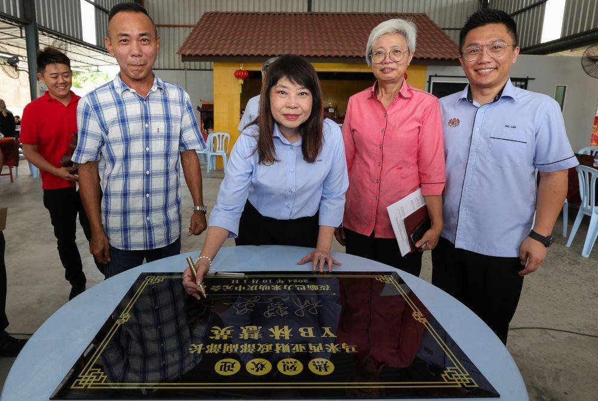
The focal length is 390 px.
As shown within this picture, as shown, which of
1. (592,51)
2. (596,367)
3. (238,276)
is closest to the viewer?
(238,276)

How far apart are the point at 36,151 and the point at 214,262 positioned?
184 centimetres

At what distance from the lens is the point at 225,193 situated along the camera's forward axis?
144cm

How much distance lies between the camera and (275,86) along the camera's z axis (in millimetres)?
1384

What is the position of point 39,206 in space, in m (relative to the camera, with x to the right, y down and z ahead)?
(-3.55, 0.08, 5.35)

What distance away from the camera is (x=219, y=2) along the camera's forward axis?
44.6 feet

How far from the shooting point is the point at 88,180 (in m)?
1.66

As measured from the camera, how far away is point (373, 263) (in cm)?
150

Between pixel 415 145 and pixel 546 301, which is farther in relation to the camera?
pixel 546 301

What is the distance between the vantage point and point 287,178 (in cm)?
150

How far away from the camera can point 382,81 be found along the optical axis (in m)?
1.71

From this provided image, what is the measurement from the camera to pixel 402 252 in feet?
5.23

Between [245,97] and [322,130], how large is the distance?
38.5ft

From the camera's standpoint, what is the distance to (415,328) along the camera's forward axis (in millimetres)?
1041

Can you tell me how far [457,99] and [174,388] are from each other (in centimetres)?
151

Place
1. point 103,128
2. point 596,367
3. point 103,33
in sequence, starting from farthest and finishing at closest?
point 103,33
point 596,367
point 103,128

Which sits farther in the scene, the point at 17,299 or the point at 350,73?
the point at 350,73

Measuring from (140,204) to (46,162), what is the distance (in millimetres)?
1143

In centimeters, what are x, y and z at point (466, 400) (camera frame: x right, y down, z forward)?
(34, 41, 79)

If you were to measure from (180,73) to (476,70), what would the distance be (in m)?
14.1

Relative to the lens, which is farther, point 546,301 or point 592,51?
point 592,51

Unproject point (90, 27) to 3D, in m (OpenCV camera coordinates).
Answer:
(-6.70, -5.57, 12.57)

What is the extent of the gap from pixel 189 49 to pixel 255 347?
27.9ft
